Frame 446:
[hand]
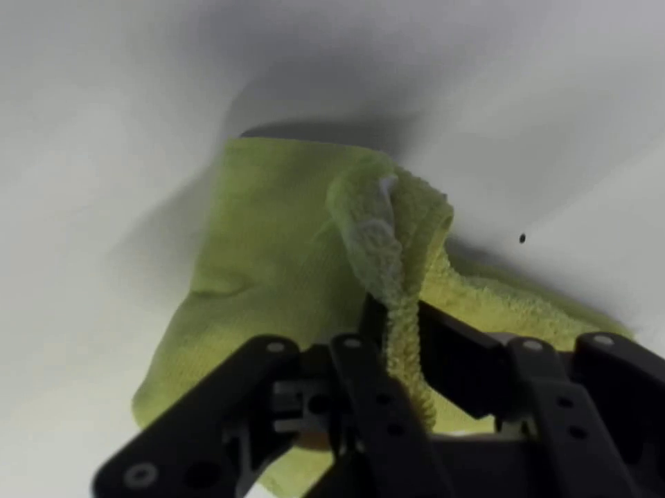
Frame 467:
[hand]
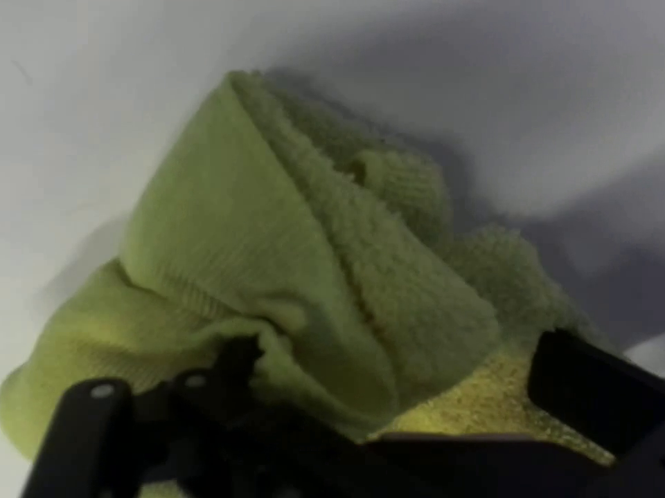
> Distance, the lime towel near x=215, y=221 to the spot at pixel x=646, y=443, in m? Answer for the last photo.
Around 0.105 m.
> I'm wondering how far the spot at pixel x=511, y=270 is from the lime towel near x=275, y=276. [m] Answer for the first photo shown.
My estimate is 0.123 m.
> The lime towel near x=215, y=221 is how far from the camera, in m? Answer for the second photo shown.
It's about 0.136 m away.
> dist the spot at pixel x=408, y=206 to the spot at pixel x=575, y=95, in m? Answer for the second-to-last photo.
Close to 0.111 m.
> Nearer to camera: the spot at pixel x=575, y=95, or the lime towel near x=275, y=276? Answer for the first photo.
The lime towel near x=275, y=276 is nearer the lens.
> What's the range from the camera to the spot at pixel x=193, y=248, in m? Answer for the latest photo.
Close to 0.137 m.
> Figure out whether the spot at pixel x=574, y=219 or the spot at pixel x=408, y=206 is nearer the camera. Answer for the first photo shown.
Should be the spot at pixel x=408, y=206.
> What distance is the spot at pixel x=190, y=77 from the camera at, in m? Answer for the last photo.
The camera is 0.143 m from the spot at pixel x=190, y=77.
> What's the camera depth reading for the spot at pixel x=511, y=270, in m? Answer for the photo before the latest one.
Roughly 0.252 m from the viewpoint.
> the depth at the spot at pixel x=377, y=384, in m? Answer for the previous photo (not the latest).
About 0.103 m.
